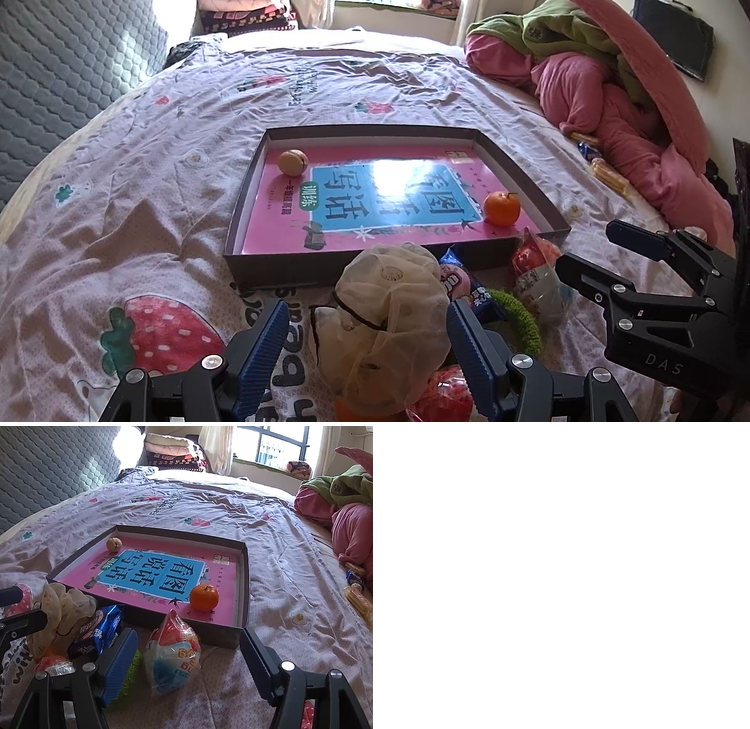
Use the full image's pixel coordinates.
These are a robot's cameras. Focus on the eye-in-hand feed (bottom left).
The range from the camera to the snack bag seen at 172,653 is 13.4 centimetres.
The distance from the camera to the spot at 333,557 minus the distance to the spot at 49,558 comes out to 12.9 centimetres.
The camera's distance to the spot at 40,564 comes out to 30.1 centimetres.
Comparing the spot at 68,607 and the spot at 63,673, the smaller distance from the camera belongs to the spot at 63,673.
Measured from the camera, the spot at 212,655 is 18.4 centimetres away.
The spot at 49,526 sits 43.5 centimetres from the camera.
The snack bag seen at 172,653 and the spot at 40,564 sit about 36.4 centimetres from each other.
